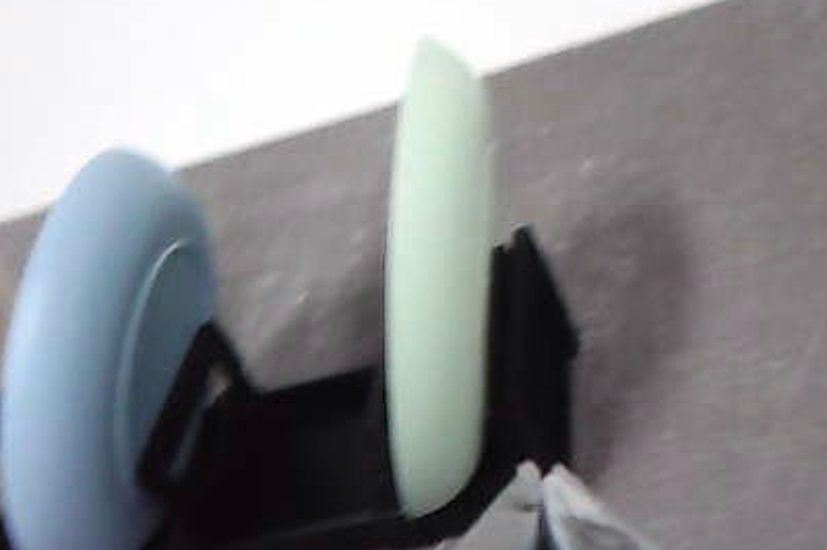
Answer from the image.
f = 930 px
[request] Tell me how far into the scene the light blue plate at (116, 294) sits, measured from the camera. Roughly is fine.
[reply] Along the camera's viewing axis, the light blue plate is 36 cm out.
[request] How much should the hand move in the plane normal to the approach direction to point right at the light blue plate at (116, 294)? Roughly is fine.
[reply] To center the light blue plate at (116, 294) on the tool axis, the gripper moves 16 cm to the left and 5 cm down.
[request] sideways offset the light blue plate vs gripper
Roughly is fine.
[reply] Measured left/right from the fingertips, the light blue plate sits 16 cm to the left.
